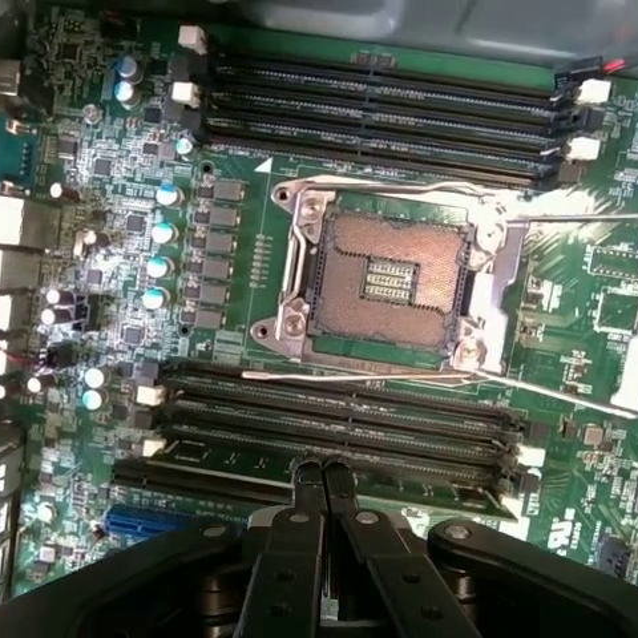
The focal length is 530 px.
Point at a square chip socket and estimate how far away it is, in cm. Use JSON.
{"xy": [384, 282], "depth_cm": 20.8}
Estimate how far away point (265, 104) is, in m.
0.205
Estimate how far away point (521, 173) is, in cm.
19.8
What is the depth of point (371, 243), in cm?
20.7
